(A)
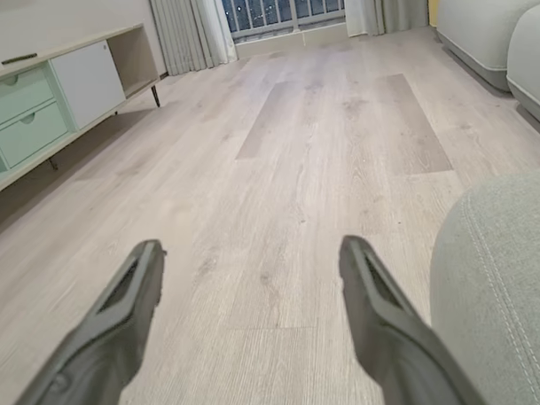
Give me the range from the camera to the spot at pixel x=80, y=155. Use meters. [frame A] around 2.14 meters
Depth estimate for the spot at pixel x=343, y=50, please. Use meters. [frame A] around 3.06 meters
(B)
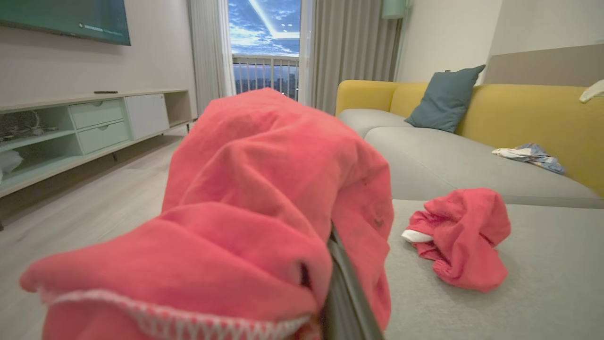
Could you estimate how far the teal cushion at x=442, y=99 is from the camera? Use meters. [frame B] around 1.57 meters
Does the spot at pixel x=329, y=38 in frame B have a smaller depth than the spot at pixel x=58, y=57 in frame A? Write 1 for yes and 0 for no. 0
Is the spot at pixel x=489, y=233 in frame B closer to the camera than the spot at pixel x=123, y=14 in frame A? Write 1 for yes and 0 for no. 1
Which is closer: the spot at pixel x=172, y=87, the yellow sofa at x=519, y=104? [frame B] the yellow sofa at x=519, y=104
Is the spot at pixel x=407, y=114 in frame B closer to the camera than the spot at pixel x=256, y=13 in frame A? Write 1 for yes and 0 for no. 1
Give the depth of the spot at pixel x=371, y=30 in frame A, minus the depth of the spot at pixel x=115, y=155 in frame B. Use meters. 1.65 meters
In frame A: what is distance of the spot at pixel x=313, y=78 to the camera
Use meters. around 2.57 meters
